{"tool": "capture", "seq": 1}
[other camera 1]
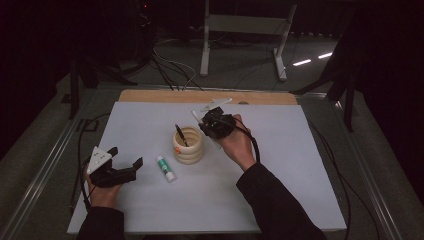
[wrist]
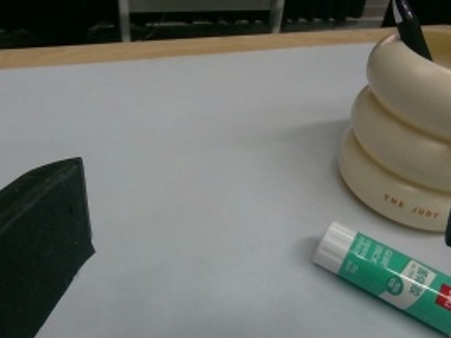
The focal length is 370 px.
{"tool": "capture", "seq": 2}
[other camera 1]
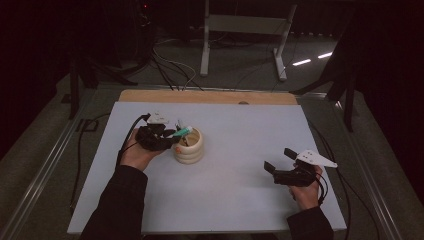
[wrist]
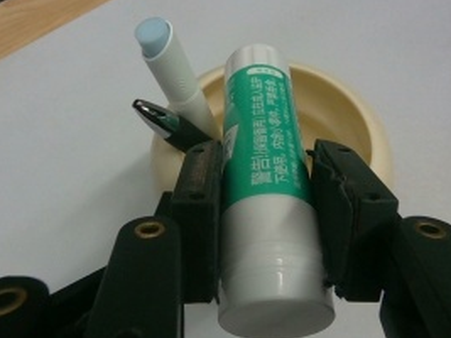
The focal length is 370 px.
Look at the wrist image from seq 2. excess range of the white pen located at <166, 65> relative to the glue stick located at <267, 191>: 1.0 inches
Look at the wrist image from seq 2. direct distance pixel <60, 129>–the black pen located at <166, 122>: 6.6 inches
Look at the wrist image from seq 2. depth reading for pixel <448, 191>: 9.7 inches
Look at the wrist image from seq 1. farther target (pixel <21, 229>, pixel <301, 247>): pixel <301, 247>
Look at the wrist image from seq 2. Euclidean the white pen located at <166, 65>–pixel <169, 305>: 3.2 inches
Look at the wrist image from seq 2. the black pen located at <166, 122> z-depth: 5.1 inches
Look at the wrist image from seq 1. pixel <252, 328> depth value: 6.8 inches
